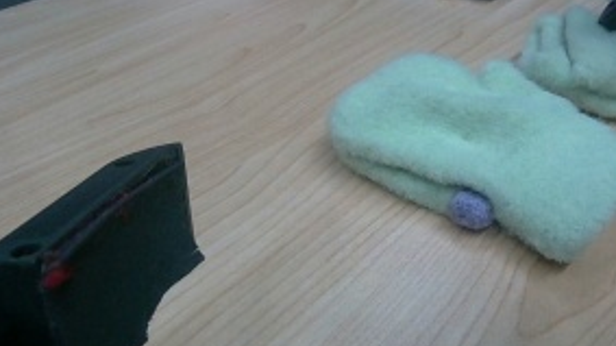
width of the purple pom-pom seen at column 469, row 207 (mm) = 14
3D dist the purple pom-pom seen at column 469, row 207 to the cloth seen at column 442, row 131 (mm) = 34
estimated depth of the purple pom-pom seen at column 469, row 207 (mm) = 159
